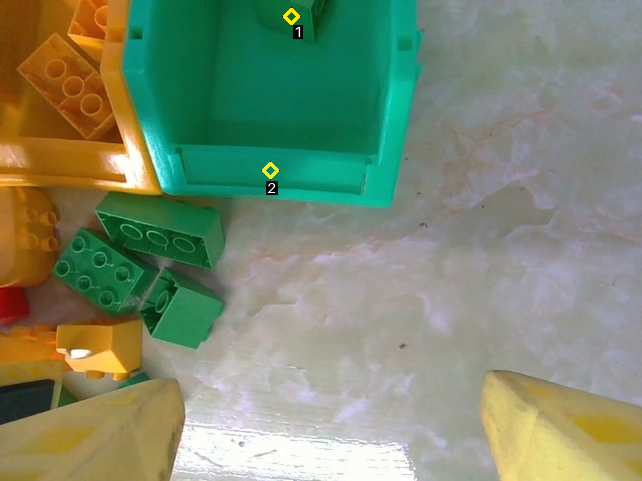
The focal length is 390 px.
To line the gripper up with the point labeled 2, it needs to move 29 millimetres to the left.
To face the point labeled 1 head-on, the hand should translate 21 millimetres to the left and 96 millimetres up.
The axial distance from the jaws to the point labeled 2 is 124 millimetres.
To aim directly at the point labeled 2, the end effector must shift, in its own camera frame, up.
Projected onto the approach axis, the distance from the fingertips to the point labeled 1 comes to 190 millimetres.
